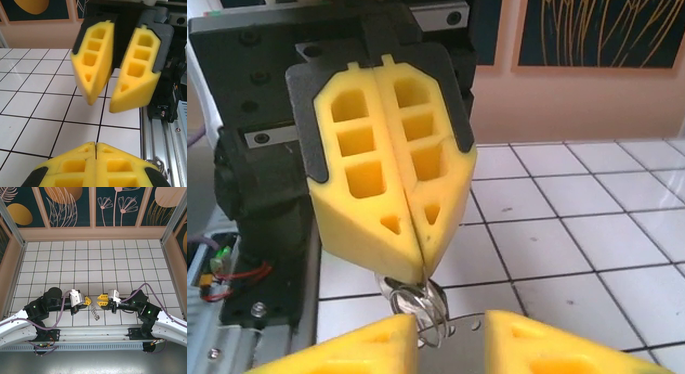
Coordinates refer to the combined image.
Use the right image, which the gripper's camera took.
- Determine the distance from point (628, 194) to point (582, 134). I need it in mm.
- Just about 237 millimetres.
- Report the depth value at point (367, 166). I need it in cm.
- Looks like 12.1 centimetres.
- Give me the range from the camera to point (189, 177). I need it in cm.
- I'd say 58.6 centimetres.
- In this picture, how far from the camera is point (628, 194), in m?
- Looks like 0.612 metres.
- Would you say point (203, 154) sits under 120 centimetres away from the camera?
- Yes.
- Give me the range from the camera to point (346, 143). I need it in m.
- It's about 0.125 metres away.
